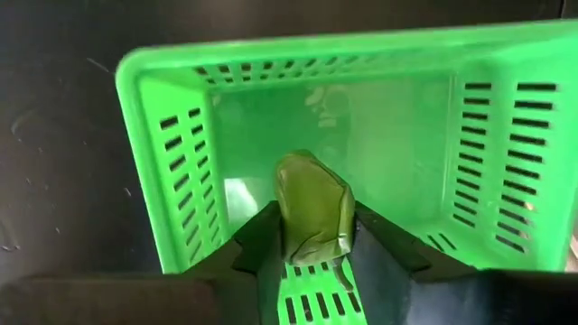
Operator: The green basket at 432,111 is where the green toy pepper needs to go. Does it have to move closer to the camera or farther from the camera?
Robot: farther
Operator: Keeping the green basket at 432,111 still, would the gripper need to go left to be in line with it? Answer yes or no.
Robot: no
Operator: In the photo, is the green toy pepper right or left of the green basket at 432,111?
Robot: left
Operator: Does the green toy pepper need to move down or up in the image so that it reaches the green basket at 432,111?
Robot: up
